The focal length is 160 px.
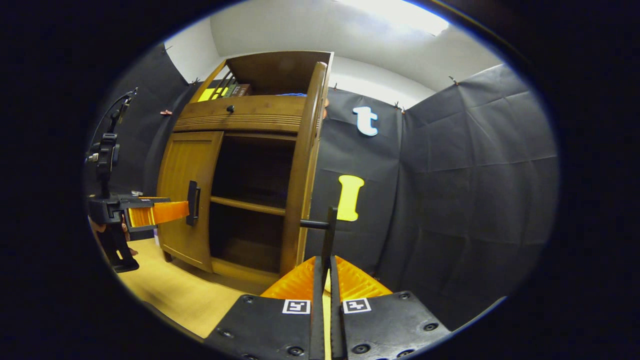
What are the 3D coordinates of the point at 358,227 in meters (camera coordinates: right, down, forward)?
(0.246, 0.325, 1.002)

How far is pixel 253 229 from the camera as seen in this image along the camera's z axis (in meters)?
0.736

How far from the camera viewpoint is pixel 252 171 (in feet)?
2.445

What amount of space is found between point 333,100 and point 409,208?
0.988 m

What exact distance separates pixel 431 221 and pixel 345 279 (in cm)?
81.5

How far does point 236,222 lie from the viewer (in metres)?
0.729

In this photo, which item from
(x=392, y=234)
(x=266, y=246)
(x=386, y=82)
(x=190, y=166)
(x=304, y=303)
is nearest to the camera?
(x=304, y=303)

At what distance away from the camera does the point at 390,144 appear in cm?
104.0

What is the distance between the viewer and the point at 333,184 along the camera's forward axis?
3.261 feet

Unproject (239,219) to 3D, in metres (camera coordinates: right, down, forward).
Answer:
(-0.418, 0.207, 0.733)

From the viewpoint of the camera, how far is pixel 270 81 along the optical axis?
719mm

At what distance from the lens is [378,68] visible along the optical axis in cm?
144.2

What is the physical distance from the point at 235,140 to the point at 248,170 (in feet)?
0.998

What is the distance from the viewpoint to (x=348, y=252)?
3.251 feet

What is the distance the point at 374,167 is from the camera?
1018 millimetres

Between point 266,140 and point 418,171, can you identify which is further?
point 418,171

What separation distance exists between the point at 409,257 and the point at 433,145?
2.453ft

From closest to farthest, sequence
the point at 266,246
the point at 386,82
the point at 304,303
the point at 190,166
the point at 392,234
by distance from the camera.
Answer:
the point at 304,303
the point at 190,166
the point at 266,246
the point at 392,234
the point at 386,82

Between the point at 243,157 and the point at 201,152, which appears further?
the point at 243,157

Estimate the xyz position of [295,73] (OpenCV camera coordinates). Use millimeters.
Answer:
(-133, -663, 650)

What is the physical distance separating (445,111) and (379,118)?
528mm

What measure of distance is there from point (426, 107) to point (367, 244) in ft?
3.742

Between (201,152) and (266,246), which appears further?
(266,246)
